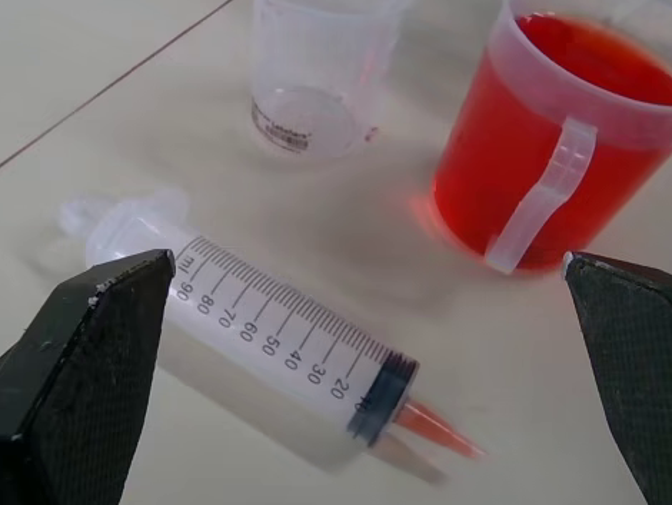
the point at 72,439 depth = 6.3 cm.
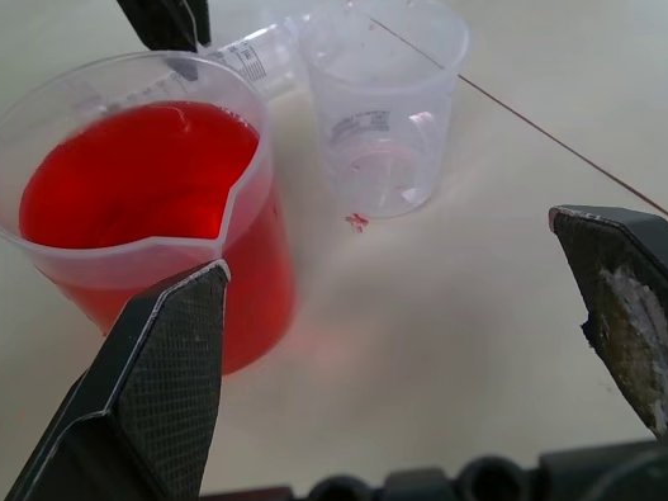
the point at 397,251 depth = 24.6 cm.
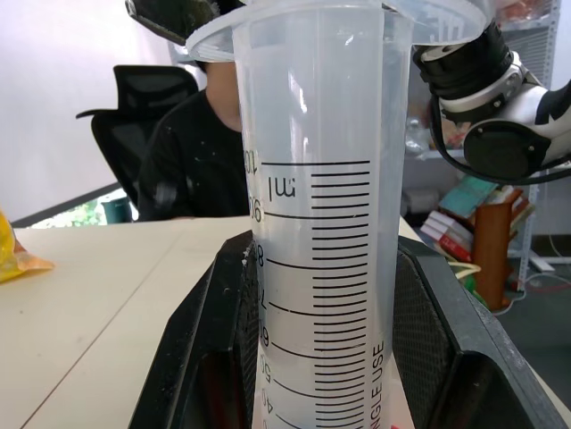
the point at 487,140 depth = 28.5 cm.
